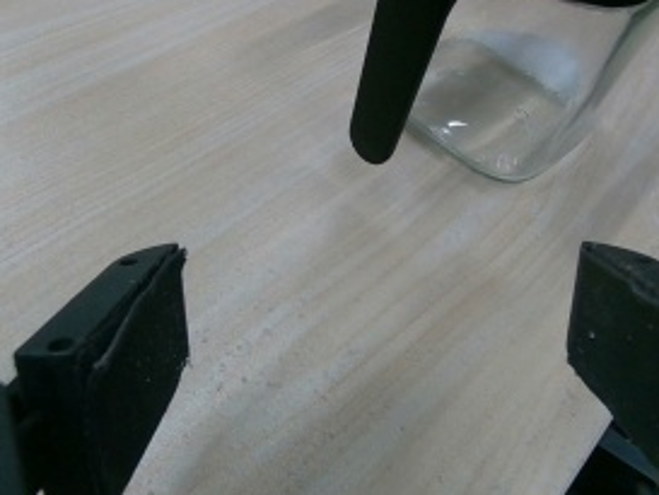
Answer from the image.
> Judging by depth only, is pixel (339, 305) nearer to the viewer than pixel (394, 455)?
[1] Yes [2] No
[2] No
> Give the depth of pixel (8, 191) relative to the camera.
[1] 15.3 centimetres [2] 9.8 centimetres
[1] 15.3 centimetres
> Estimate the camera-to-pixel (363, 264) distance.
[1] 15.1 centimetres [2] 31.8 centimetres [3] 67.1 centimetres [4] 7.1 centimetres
[1] 15.1 centimetres
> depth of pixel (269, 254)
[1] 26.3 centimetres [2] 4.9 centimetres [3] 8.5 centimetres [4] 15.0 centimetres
[4] 15.0 centimetres
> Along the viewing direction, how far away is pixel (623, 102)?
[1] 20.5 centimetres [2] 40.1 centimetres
[1] 20.5 centimetres
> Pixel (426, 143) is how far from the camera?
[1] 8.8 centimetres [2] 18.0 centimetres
[2] 18.0 centimetres
